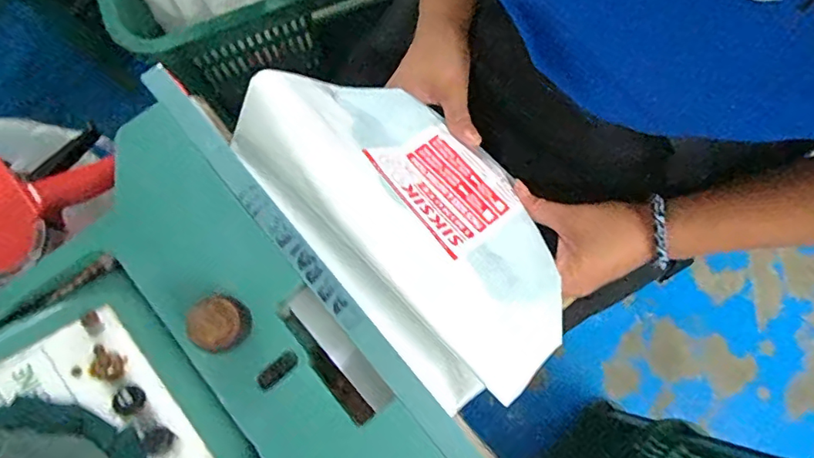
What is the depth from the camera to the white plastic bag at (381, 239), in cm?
35.9
